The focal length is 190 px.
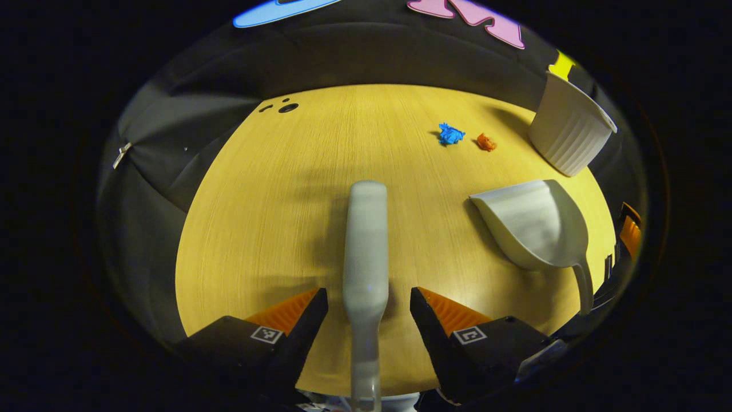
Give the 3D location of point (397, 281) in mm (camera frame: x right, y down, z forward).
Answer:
(33, 84, 174)

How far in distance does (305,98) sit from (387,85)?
0.763 ft

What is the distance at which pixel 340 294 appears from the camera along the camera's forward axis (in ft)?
0.542

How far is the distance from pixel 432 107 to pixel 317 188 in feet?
1.095

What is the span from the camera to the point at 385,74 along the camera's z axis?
1.212 feet

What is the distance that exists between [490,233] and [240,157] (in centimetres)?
43.3

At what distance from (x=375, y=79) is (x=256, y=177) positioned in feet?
1.418

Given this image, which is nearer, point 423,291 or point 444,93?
point 423,291

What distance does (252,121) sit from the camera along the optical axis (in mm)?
345

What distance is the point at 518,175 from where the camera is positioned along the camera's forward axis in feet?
0.778

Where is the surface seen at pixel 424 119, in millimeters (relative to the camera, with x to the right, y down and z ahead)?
(117, -204, 310)

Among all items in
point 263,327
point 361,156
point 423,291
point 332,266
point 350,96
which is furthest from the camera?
point 350,96

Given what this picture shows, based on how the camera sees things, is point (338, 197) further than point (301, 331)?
Yes

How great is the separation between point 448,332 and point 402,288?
10.0cm

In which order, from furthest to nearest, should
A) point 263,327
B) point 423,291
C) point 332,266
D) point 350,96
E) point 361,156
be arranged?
point 350,96 → point 361,156 → point 332,266 → point 423,291 → point 263,327

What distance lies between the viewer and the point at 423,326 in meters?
0.099

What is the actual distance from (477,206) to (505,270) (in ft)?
0.341

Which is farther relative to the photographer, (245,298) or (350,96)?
(350,96)

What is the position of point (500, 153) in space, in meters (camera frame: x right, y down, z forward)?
(0.256, -0.121, 0.264)

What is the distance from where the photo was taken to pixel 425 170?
24.4 cm

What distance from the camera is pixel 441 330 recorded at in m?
0.075

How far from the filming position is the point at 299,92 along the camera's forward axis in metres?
0.410

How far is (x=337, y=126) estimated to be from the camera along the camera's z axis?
300mm
